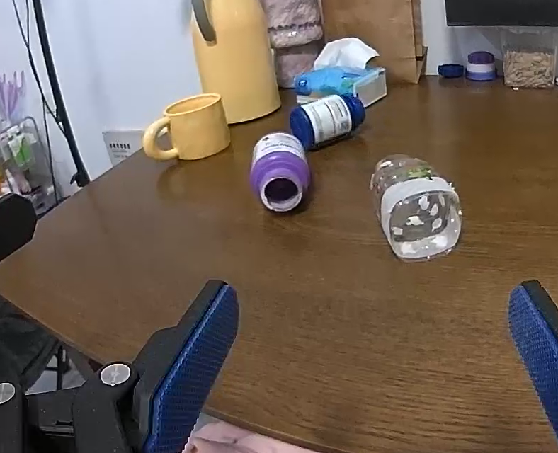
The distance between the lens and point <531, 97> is 618 mm.
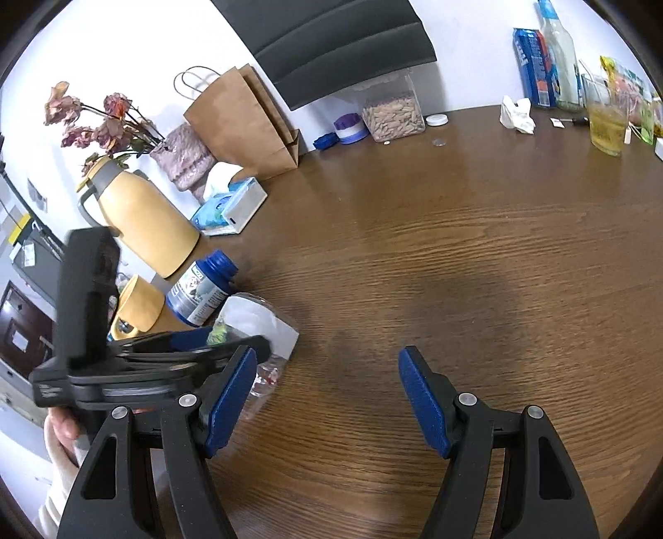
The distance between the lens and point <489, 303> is 161 mm.
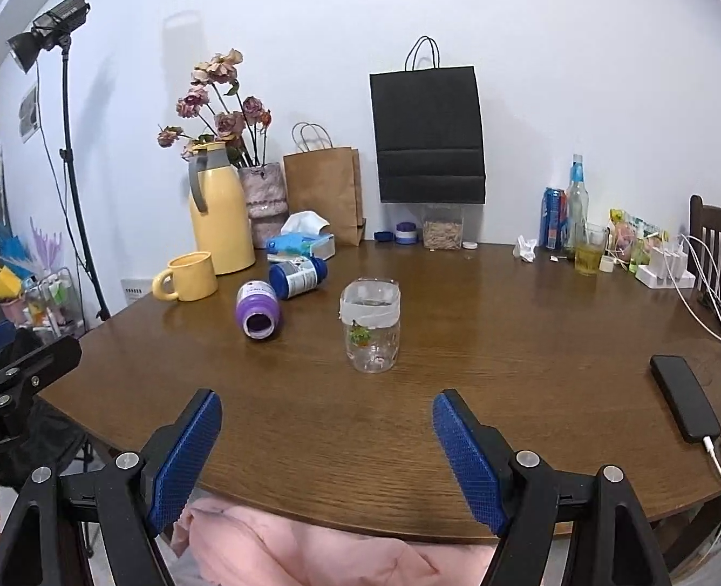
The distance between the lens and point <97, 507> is 45 mm.
